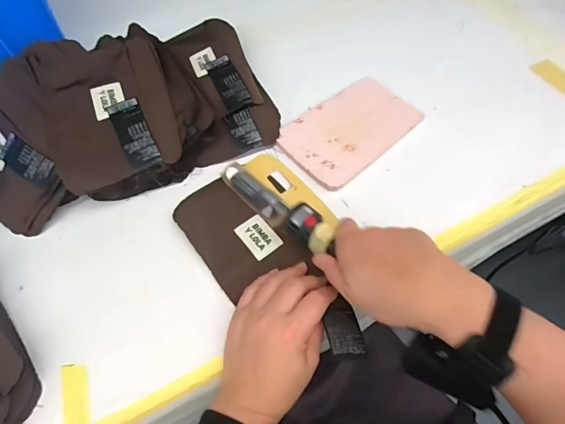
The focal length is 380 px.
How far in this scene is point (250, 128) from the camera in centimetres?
48.7

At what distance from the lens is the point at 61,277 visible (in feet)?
1.350

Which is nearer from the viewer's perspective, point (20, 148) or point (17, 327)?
point (17, 327)

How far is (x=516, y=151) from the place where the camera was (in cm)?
47.8

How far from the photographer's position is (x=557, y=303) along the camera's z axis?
49.22 inches

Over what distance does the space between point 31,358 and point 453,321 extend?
391 mm

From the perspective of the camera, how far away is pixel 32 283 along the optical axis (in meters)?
0.415

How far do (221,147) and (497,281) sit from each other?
50.66 inches

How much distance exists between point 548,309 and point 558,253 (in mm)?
193

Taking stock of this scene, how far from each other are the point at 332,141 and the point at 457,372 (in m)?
0.300

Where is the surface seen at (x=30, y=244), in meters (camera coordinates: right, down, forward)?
(-0.294, 0.039, 0.442)

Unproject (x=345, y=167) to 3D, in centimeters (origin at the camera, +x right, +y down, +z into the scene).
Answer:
(7.7, -5.5, 46.5)

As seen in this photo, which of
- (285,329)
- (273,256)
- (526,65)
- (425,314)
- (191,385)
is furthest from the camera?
(526,65)

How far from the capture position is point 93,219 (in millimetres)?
456

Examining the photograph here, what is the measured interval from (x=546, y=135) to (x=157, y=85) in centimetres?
49.7

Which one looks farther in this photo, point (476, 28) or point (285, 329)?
point (476, 28)

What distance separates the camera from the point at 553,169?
459mm

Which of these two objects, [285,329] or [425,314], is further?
[285,329]

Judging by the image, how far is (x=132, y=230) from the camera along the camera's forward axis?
17.37 inches

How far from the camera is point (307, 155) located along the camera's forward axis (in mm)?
477

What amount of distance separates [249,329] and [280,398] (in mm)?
61

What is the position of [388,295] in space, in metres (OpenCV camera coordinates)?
(0.082, 0.064, 0.291)

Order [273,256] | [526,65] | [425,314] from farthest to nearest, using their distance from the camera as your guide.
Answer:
[526,65]
[273,256]
[425,314]
